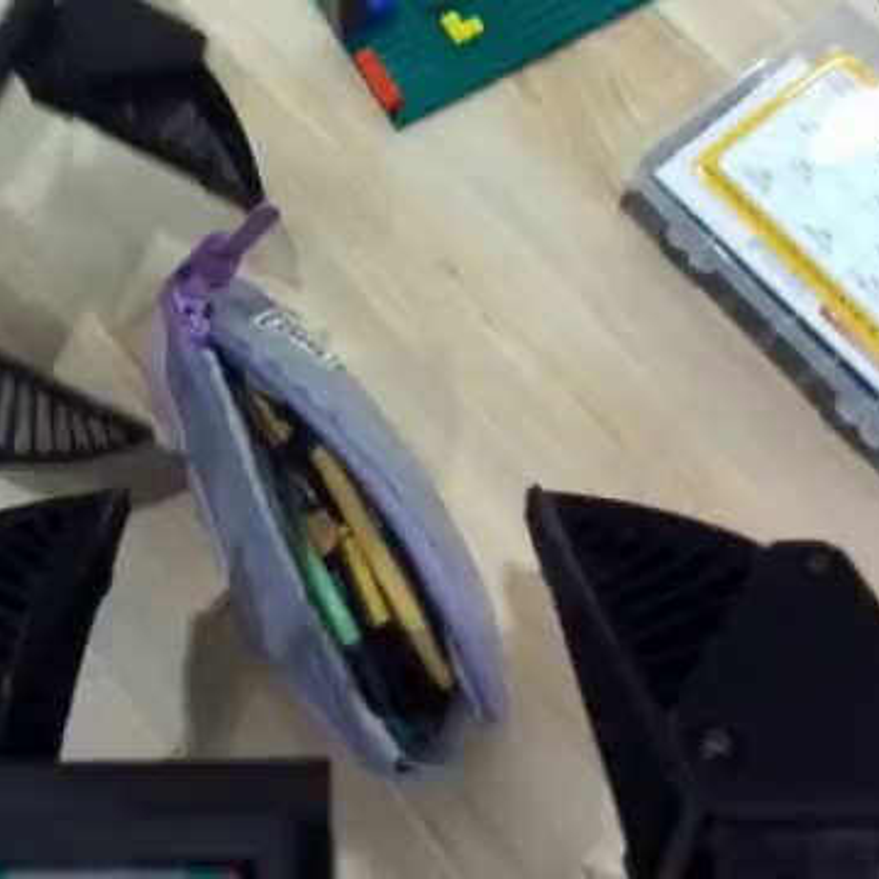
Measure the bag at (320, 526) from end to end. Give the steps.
Actual span ≈ 20.5 cm
Edge pixels: (176, 273), (448, 750)
Apparent span = √((448 − 176)² + (750 − 273)²) = 549 px
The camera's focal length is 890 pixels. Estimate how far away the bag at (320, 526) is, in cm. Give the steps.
Depth = focal length × actual span / apparent span = 890 × 20.5 / 549 = 33.2 cm
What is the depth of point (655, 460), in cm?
40.1
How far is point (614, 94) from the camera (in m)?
0.443
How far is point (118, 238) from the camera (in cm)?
43.9
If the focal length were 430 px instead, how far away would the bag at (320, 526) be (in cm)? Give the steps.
Depth = focal length × actual span / apparent span = 430 × 20.5 / 549 = 16.1 cm
